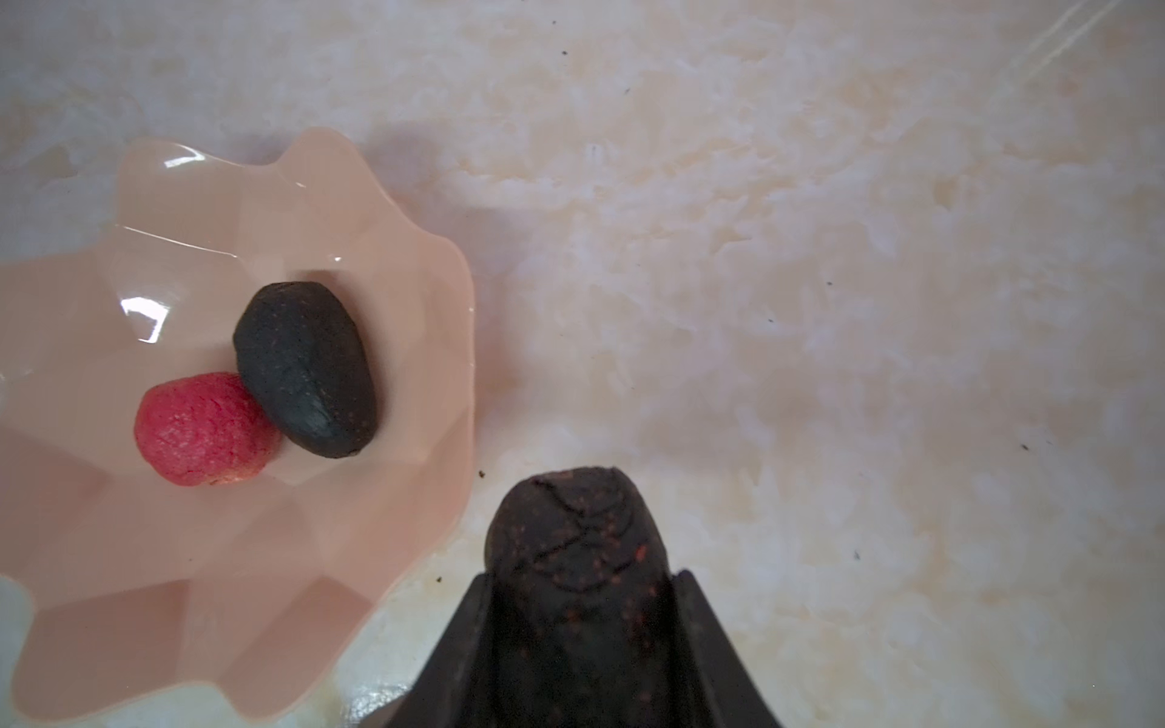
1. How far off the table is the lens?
It's 0.239 m up.
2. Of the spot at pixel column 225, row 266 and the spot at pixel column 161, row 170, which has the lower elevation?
It's the spot at pixel column 225, row 266.
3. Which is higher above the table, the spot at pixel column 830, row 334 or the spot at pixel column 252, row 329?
The spot at pixel column 252, row 329 is higher.
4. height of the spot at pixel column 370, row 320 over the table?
It's 0.018 m up.
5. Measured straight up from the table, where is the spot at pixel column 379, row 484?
Its height is 0.018 m.
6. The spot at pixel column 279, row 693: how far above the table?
Its height is 0.065 m.
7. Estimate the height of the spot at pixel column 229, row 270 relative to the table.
Its height is 0.023 m.
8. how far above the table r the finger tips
The tips are 0.136 m up.
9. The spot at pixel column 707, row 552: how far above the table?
It's 0.000 m up.
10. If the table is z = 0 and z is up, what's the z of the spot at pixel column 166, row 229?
It's 0.045 m up.
